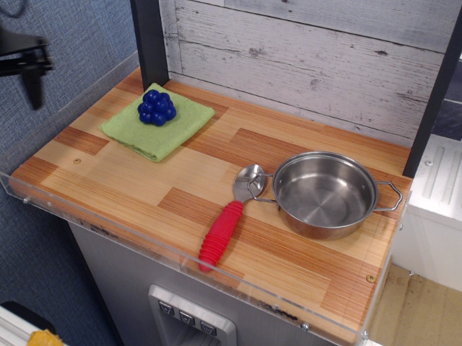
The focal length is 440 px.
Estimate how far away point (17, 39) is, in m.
0.37
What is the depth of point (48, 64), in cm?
38.7
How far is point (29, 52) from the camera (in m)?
0.38
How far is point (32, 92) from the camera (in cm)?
39.4
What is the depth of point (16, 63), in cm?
38.0
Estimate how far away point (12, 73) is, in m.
0.38
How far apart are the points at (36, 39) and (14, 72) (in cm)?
3.6
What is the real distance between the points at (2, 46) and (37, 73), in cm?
3.3
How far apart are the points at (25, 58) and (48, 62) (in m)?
0.02
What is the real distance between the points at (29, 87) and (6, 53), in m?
0.04
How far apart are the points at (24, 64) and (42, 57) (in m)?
0.02
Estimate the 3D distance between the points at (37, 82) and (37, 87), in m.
0.006
